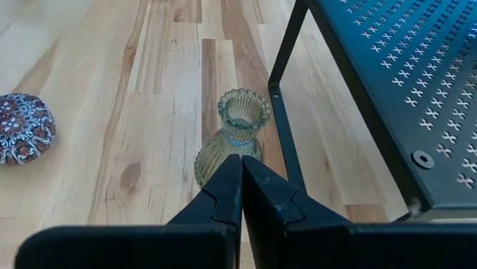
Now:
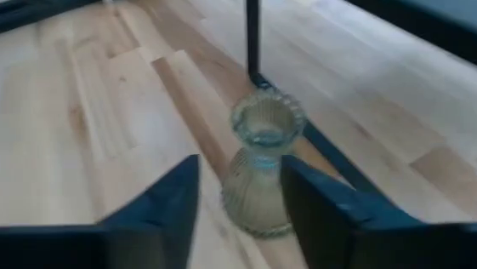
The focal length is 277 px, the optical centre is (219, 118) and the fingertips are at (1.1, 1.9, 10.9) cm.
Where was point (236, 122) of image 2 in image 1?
[223, 106]
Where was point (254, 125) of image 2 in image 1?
[235, 113]
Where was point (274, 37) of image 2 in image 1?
[307, 64]
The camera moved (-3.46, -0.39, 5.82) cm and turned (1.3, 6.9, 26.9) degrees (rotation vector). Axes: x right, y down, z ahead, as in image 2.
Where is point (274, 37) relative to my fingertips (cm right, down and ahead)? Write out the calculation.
In image 1: (307, 64)
Lens distortion: small
With the camera's turn undone = (307, 64) rotated by (-1.3, -6.9, -26.9) degrees = (241, 46)
Shift in x = 241 − 274 = -33 px
Pixels from centre = 241 − 219 = 22 px
Depth = (focal length × move right − pixels from centre × move ahead) ÷ shift = (277 × (-3.46) − 22 × 5.82) ÷ (-33) = (-958.42 − 128.04) ÷ (-33) = -1086.46 ÷ (-33) = 32.9 cm
Right of the camera ≈ 6.5 cm
Down from the camera ≈ -9.8 cm
From the fingertips = (right, down, depth) − fingertips = (6.5, -9.8, 32.9) − (1.1, 1.9, 10.9) = (5.4, -11.7, 22.0) cm
Is that point where the fingertips would close? no
